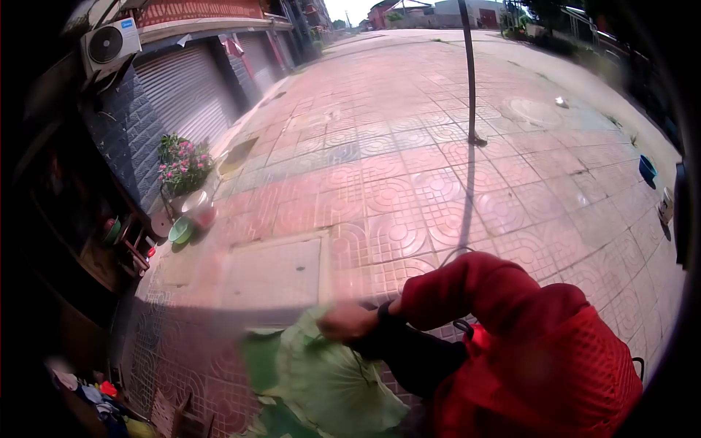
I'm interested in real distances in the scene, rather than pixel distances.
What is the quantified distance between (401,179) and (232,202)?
1.542 m

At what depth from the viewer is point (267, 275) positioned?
4.063ft

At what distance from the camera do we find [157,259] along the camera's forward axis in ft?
5.538

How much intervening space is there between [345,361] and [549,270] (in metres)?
1.096

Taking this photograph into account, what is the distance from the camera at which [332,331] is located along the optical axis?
0.410 m

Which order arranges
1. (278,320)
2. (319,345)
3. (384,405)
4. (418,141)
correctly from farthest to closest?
(418,141)
(278,320)
(319,345)
(384,405)

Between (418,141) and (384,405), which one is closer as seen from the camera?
(384,405)

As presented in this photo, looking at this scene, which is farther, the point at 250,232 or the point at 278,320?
the point at 250,232

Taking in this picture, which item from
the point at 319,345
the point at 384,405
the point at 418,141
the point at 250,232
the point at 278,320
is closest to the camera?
the point at 384,405

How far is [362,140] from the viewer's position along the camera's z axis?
2076mm

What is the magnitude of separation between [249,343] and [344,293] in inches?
22.40

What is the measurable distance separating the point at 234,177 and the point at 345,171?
4.561ft

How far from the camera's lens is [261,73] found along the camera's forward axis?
540.8 centimetres

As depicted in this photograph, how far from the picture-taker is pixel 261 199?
178.7 centimetres

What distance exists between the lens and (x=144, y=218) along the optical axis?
5.576 feet

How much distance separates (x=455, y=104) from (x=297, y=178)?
2337 mm

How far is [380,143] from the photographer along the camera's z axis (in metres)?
1.973

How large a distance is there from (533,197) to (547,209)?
139 mm

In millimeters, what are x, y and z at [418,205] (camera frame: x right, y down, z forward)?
(413, -58, 1332)

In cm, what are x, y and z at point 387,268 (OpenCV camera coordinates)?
(18.1, 26.3, 107.7)

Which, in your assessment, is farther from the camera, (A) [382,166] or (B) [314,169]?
(B) [314,169]

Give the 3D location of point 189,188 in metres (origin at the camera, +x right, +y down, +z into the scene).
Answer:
(-1.869, -0.305, 2.085)

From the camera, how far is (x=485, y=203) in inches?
48.48
